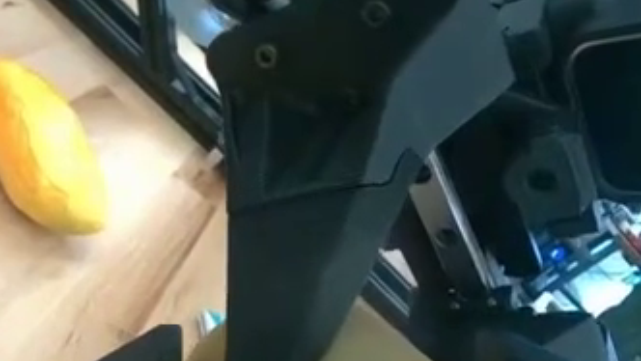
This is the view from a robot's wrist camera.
fingertips—the small orange-yellow fruit at (35, 141) distance (cm)? Reply in plain English.
Answer:
28.6 centimeters, roughly.
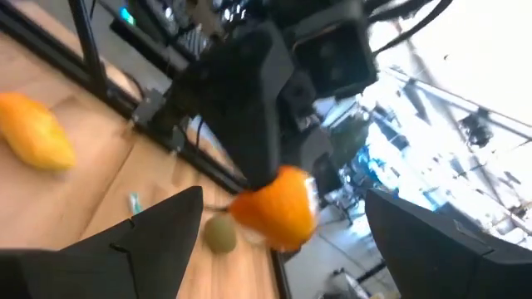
fingertips—the olive-green oval fruit at (219, 231) distance (cm)? Reply in plain English.
Answer:
40.5 centimeters, roughly.
